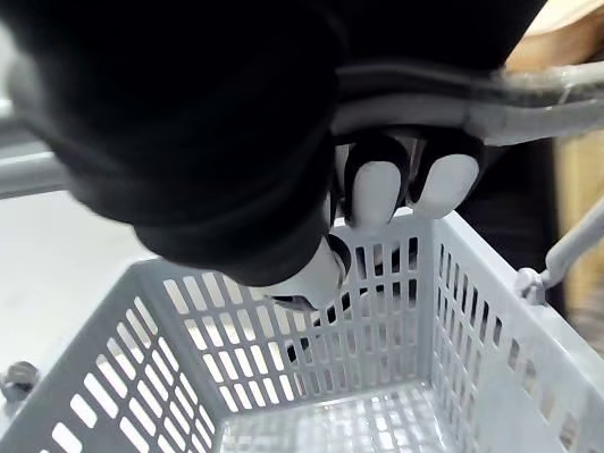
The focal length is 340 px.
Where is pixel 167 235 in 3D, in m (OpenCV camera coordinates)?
(-0.026, 0.002, 0.067)

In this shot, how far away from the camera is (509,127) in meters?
0.077

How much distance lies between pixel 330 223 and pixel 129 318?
23.5 centimetres

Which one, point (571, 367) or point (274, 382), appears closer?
point (571, 367)

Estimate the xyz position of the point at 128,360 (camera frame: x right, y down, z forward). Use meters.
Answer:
(-0.128, 0.099, 0.261)

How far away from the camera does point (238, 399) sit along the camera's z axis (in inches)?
14.09

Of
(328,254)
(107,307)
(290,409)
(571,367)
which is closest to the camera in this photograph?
(328,254)

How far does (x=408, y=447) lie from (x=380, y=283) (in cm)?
15.7

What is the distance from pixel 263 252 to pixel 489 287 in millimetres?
185

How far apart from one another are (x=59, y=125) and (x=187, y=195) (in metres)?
0.020

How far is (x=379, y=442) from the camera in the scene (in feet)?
1.066

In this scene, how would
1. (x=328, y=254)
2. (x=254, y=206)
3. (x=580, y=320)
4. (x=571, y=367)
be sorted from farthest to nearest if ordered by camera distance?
(x=580, y=320) > (x=571, y=367) > (x=328, y=254) > (x=254, y=206)

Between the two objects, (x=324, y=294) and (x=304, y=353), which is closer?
(x=324, y=294)

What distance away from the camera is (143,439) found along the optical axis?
25.0 cm

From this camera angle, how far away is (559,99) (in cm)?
7.3

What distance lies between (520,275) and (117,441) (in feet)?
0.893

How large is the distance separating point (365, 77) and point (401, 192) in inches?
1.55

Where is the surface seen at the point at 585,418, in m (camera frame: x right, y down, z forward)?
(0.119, 0.081, 0.139)

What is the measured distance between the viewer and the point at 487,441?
9.06 inches

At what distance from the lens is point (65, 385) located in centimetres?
20.7

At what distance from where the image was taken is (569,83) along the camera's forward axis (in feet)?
0.238

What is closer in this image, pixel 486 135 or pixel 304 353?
pixel 486 135

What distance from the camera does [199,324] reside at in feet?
1.005
